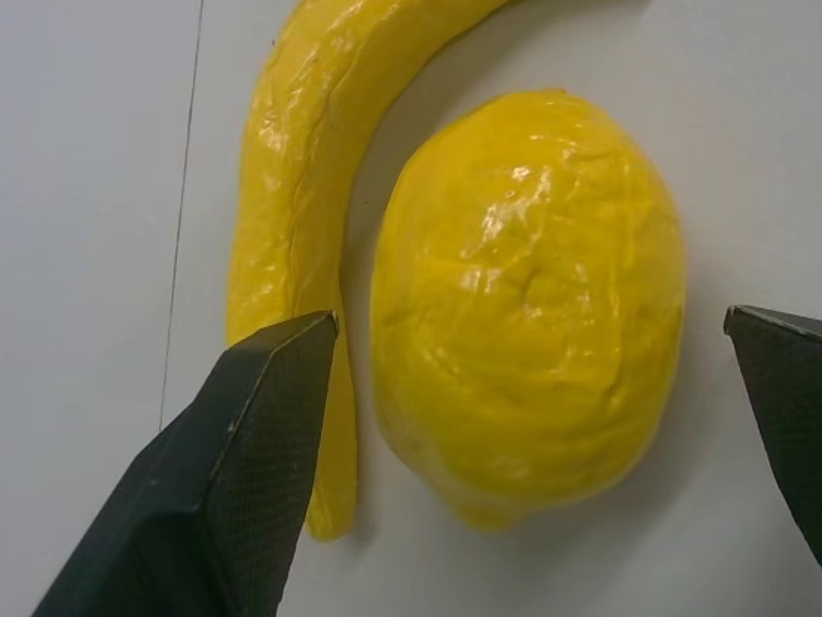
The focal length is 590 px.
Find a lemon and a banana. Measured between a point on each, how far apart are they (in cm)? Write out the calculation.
Lemon: at (526, 308), depth ≈ 7.6 cm
Banana: at (363, 78), depth ≈ 12.6 cm
Gap in the image plane ≈ 5.6 cm
Depth gap = 12.6 − 7.6 = 5.0 cm
Total distance = √(gap in the image plane² + depth gap²) = √(5.6² + 5.0²) = 7.5 cm
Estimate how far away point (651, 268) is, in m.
0.08
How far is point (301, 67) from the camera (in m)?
0.12
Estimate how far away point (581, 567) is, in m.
0.10
